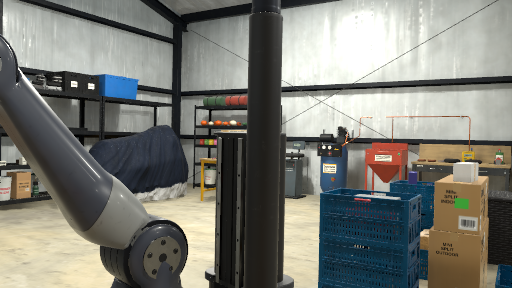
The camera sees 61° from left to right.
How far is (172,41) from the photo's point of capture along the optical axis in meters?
10.891

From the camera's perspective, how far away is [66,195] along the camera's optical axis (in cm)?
59.0

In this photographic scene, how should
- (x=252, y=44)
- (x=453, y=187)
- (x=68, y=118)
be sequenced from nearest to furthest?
1. (x=252, y=44)
2. (x=453, y=187)
3. (x=68, y=118)

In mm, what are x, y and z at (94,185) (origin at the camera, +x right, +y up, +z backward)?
(-226, -58, -608)

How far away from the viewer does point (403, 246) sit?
2.729 m

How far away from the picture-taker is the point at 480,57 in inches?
309.17

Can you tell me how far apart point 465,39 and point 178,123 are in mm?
6787

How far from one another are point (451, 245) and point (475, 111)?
18.464ft

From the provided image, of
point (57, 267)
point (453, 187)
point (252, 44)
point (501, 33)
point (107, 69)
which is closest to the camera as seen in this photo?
point (252, 44)

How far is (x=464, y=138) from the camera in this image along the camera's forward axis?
8009 mm

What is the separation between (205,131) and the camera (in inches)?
438.05

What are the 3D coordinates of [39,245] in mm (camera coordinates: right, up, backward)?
(-2396, -1123, -4798)

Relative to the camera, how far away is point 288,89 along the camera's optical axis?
968.2cm

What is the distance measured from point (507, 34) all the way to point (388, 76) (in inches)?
84.54

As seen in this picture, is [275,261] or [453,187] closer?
[275,261]

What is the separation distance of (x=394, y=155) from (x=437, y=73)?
6.170 ft

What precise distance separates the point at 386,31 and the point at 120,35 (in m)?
5.746

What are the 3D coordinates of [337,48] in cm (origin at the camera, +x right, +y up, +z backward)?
(174.2, 204.1, -926.7)

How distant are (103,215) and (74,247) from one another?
15.148ft

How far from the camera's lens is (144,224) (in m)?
0.661

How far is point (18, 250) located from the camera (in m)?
4.578

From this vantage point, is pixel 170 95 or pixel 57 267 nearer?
pixel 57 267
